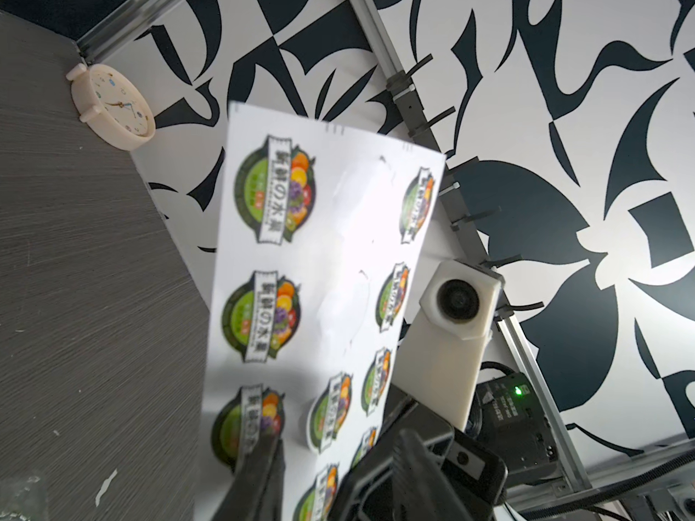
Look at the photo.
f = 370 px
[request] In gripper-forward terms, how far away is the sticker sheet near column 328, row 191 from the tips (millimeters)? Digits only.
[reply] 15
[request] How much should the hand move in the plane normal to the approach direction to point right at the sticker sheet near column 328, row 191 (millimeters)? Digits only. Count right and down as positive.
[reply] [-1, -62]
